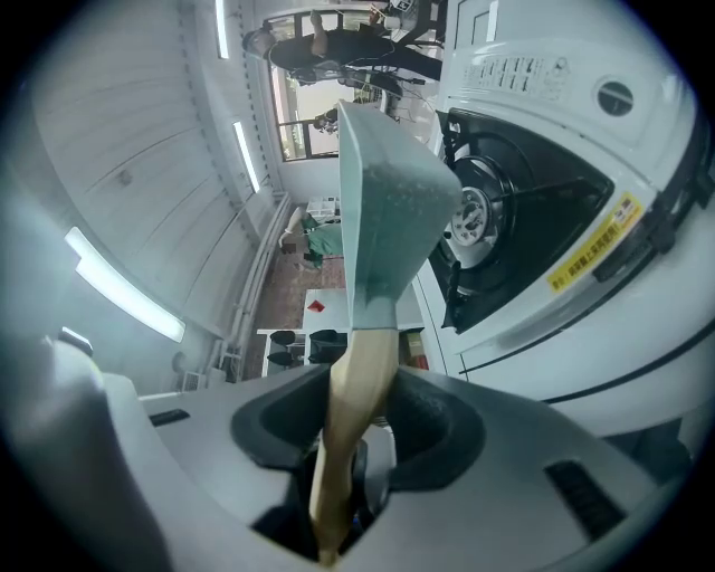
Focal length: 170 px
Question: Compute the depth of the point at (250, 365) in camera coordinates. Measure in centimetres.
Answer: 193.7 cm.

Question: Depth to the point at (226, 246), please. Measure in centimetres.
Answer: 214.7 cm.

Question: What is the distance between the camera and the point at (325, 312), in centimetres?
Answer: 179.9 cm.

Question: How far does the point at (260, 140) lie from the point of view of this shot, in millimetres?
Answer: 2646 mm.

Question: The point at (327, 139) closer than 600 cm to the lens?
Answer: Yes.

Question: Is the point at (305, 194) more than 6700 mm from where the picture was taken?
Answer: No.

